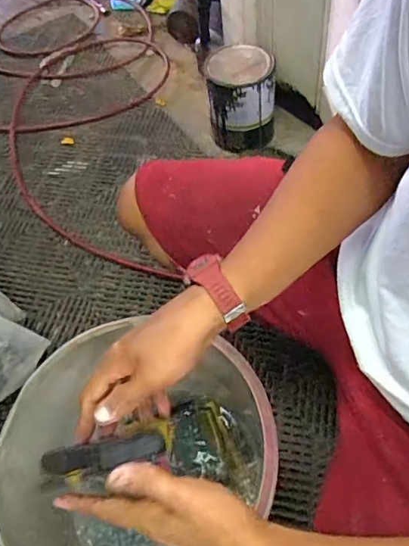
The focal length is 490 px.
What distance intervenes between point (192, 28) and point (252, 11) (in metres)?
0.405

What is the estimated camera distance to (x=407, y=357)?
1.381 ft

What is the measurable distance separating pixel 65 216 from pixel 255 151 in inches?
18.84

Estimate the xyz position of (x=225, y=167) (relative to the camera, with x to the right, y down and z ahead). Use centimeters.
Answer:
(2.9, -14.6, 65.7)

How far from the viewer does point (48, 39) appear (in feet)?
4.873

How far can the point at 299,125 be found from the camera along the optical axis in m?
1.147

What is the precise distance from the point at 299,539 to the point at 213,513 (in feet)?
0.231

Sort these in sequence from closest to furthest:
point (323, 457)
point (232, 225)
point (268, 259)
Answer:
point (268, 259) < point (232, 225) < point (323, 457)

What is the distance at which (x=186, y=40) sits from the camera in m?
1.425

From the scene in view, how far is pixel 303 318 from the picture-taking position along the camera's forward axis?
581 millimetres

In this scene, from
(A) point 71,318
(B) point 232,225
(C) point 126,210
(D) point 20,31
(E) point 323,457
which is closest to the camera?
(B) point 232,225

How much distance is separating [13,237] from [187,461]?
2.042 feet

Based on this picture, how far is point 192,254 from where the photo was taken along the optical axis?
0.610 meters

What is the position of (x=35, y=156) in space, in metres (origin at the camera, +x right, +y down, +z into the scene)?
(-0.421, -0.294, 1.207)

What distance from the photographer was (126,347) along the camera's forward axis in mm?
451

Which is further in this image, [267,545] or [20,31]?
[20,31]

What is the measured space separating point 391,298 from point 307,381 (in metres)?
0.487

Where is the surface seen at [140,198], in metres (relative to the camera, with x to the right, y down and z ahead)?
(-0.084, -0.099, 0.635)

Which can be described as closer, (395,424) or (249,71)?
(395,424)

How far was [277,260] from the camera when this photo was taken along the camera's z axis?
1.480 feet

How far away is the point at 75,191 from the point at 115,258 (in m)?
0.230

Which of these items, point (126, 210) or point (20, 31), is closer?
point (126, 210)

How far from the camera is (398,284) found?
39.3cm
